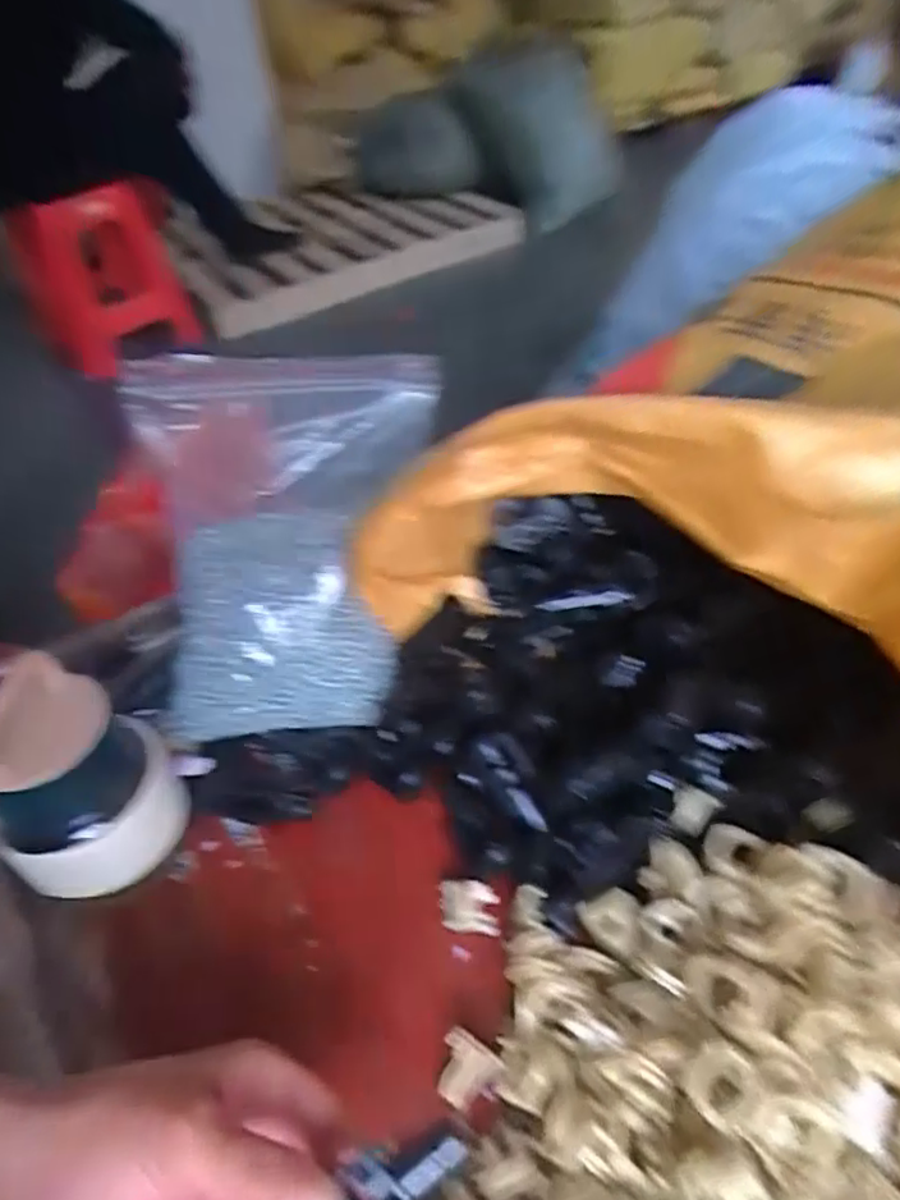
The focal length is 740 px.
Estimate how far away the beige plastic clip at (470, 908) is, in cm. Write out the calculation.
Opposite edges: (439, 904), (501, 904)
Actual size ≈ 3.0 cm
Size in pixels = 501 − 439 = 62 px
Distance from the camera = focal length × actual size ÷ size in pixels = 740 × 3.0 ÷ 62 = 35.8 cm
